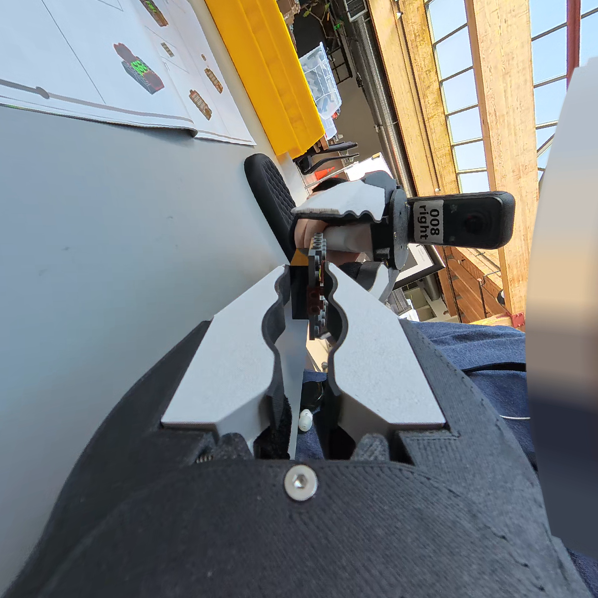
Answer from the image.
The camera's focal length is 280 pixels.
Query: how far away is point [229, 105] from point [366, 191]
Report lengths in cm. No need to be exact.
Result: About 29 cm
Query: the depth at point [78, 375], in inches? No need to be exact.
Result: About 4 in
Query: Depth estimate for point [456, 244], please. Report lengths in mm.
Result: About 237 mm
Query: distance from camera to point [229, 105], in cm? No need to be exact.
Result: About 36 cm
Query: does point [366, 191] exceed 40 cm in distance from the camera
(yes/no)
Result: No
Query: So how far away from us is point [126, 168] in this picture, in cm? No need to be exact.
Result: About 16 cm
